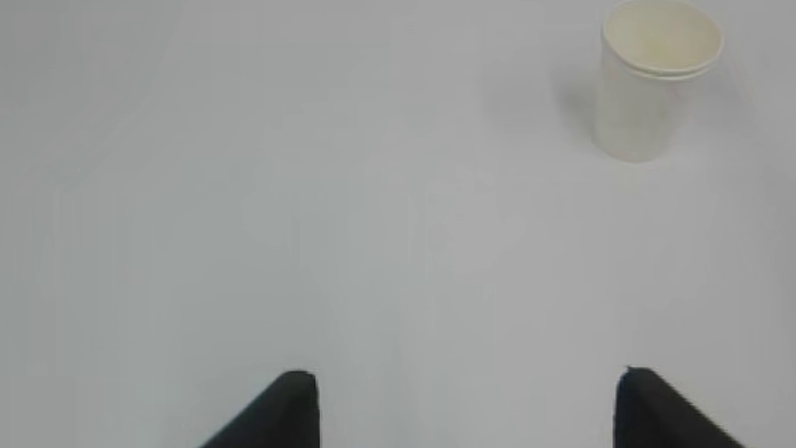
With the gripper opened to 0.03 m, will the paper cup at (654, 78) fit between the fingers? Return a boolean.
false
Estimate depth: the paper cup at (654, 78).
roughly 408 mm
